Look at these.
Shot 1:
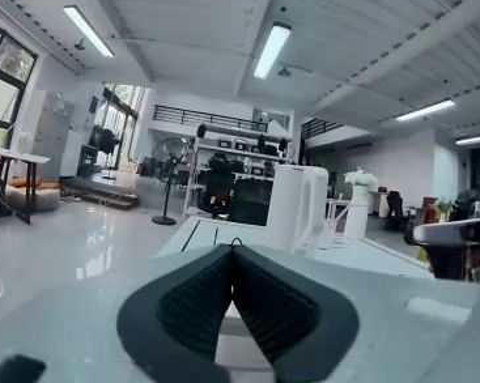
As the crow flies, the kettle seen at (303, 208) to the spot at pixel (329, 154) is 618 centimeters.
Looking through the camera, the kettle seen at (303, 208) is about 45 centimeters away.
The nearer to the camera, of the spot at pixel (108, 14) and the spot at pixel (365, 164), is the spot at pixel (108, 14).
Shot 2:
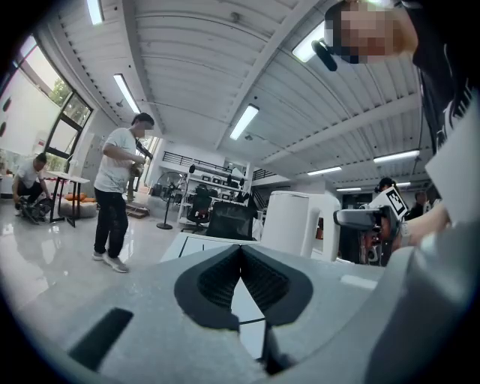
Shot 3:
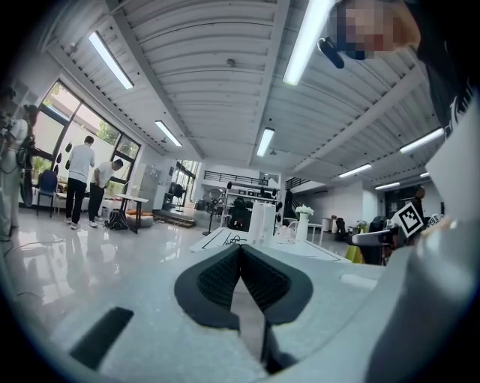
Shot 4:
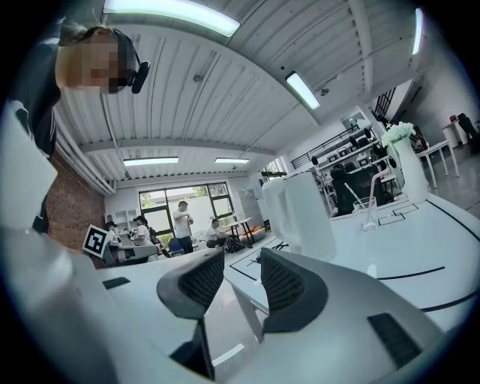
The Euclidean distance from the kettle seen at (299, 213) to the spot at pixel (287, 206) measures 4 centimeters.
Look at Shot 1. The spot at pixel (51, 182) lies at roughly 318 centimeters from the camera.
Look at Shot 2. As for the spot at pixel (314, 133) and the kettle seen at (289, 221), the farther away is the spot at pixel (314, 133).
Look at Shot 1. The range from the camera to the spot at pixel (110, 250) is 200 centimeters.
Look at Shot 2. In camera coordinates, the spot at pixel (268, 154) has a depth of 391 centimeters.
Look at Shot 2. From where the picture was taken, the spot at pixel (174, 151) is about 481 centimeters away.
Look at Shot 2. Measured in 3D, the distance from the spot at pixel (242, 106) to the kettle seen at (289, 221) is 254 centimeters.
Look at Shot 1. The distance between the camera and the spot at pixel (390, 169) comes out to 488 centimeters.
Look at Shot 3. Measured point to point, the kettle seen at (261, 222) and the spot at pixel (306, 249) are 40 centimeters apart.
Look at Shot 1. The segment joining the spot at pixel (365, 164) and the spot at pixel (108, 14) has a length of 668 centimeters.
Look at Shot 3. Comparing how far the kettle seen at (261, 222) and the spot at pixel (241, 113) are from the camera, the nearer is the kettle seen at (261, 222).
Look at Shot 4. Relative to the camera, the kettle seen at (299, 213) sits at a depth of 26 centimeters.
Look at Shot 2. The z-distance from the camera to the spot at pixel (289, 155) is 359 centimeters.
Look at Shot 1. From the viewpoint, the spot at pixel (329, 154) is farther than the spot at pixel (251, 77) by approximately 246 centimeters.
